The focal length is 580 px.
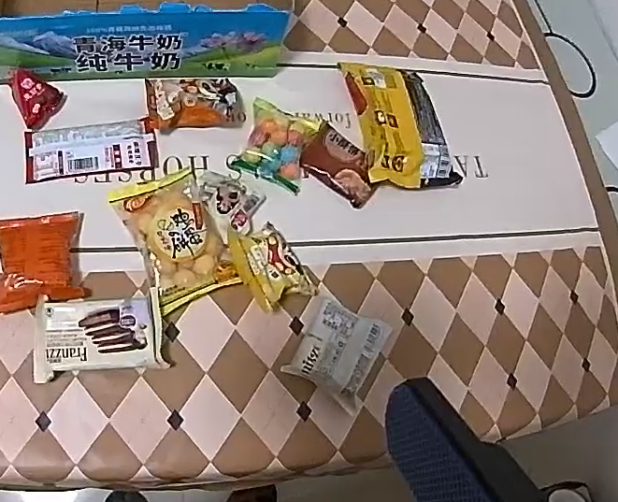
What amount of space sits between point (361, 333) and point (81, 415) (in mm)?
262

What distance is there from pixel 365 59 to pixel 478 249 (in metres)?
0.260

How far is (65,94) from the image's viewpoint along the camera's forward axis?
0.551 meters

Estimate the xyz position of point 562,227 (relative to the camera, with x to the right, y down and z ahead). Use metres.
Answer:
(0.320, -0.024, 0.668)

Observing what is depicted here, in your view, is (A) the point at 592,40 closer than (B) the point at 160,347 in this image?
No

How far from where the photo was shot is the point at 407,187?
0.606m

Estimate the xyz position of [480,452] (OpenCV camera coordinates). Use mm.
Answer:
(32, 35, 95)

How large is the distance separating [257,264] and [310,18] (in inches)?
13.85

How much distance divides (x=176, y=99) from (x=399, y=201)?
0.257m

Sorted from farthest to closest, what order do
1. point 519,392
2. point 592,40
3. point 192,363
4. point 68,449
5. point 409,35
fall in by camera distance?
point 592,40 → point 409,35 → point 519,392 → point 192,363 → point 68,449

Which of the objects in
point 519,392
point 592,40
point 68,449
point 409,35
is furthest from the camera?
point 592,40

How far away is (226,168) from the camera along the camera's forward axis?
572 millimetres

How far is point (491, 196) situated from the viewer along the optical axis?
2.136 feet

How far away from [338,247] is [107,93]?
0.291 meters

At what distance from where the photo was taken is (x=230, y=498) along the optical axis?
1108mm

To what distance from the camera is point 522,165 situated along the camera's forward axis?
2.235 feet

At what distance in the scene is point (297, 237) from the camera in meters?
0.567

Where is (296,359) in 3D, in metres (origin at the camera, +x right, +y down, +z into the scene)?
(-0.009, 0.096, 0.509)

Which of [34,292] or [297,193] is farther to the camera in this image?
[297,193]

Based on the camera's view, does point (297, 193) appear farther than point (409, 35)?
No

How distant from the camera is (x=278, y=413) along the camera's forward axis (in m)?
0.506

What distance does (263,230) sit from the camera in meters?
0.537

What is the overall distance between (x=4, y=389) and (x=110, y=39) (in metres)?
0.349
